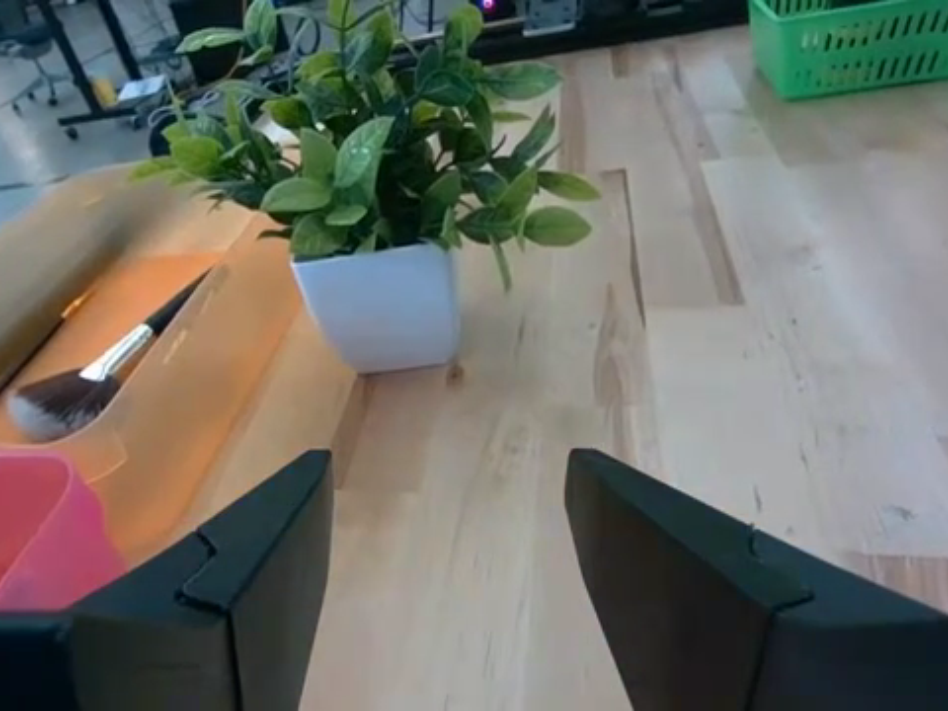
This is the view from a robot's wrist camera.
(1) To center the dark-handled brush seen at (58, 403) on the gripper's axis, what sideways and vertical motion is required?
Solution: left 17.6 cm; down 7.1 cm
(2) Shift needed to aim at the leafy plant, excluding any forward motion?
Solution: left 0.7 cm; up 3.7 cm
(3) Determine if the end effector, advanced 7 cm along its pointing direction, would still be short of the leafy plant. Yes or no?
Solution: yes
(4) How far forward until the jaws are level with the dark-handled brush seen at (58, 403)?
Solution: 18.9 cm
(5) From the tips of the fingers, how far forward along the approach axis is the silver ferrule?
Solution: 23.7 cm
